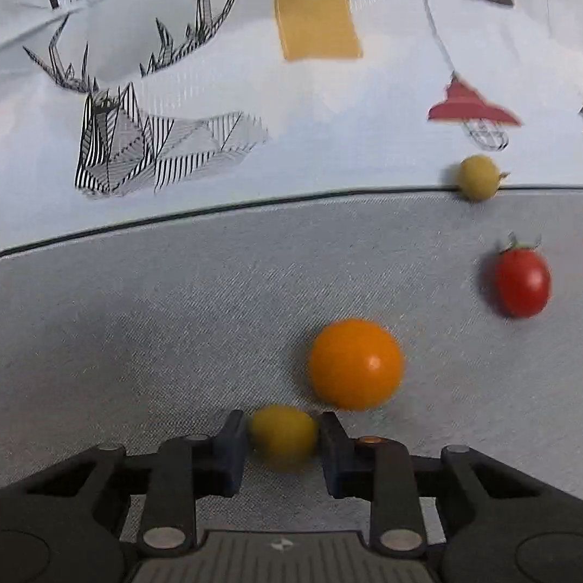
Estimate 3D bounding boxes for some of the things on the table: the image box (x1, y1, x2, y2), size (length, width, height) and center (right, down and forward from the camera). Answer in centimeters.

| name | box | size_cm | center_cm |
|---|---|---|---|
| orange fruit | [308, 319, 404, 410] | [3.7, 3.5, 2.3] | [2.7, 3.2, 16.3] |
| red tomato | [495, 247, 551, 318] | [3.0, 2.7, 2.3] | [11.5, -0.5, 18.0] |

